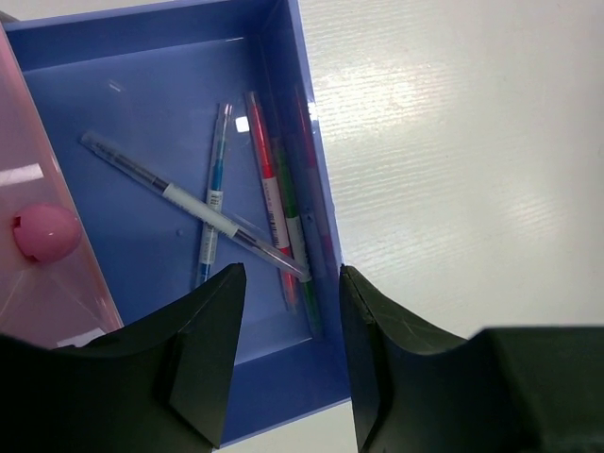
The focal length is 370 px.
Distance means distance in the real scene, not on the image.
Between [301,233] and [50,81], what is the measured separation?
16.9 cm

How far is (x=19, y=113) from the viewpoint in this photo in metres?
0.122

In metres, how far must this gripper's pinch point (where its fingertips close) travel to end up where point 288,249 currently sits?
0.106

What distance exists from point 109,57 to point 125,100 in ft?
0.079

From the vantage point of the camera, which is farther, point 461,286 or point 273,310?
point 461,286

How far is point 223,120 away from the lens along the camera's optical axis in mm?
229

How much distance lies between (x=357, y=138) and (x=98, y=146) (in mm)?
163

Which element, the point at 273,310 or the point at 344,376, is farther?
the point at 273,310

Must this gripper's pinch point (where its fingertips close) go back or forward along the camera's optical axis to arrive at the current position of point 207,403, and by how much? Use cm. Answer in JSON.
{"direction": "back", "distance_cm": 5.2}

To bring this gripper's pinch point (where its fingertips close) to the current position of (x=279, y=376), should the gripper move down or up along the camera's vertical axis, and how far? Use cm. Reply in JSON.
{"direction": "down", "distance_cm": 8.3}

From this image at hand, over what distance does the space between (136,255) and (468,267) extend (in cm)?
25.3

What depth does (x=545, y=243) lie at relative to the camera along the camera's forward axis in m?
0.318

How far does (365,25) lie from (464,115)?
3.83 inches

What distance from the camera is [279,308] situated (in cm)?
27.0

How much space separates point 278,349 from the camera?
279 millimetres

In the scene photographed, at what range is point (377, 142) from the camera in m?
0.259

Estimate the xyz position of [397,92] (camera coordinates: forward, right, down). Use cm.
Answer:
(25.3, 6.3, -9.3)

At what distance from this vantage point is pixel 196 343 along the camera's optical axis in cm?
8.9

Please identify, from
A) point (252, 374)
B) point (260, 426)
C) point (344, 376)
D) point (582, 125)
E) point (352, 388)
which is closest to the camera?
point (352, 388)

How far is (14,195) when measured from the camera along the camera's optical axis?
0.108 metres

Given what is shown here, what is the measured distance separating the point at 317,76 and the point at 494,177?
160 millimetres

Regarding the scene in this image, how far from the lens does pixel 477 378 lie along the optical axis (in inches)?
1.50

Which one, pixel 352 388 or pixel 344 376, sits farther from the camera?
pixel 344 376

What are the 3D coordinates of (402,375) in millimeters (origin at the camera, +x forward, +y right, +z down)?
(54, 14, 22)

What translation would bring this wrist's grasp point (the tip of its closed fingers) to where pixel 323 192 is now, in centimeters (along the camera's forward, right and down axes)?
(3.2, 1.5, -3.6)

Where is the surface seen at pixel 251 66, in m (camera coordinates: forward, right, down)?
(0.225, -0.033, -0.098)

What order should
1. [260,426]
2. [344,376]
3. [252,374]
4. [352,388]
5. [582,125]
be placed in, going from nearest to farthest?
[352,388] → [260,426] → [344,376] → [252,374] → [582,125]
